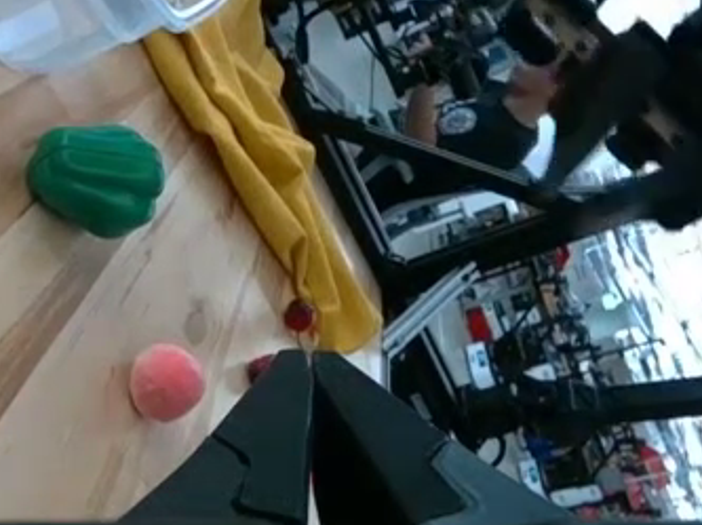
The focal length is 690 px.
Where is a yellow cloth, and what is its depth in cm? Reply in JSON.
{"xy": [218, 64], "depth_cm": 50.9}
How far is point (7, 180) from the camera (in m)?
0.277
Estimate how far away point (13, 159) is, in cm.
28.4
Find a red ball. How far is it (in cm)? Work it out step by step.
Location: (165, 376)
Endpoints: (166, 344), (166, 420)
Size in pixels = 420 - 344 = 76 px
Real size ~ 3.4 cm
Distance = focal length * real size / size in pixels = 690 * 3.4 / 76 = 30.9 cm
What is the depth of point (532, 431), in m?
0.876
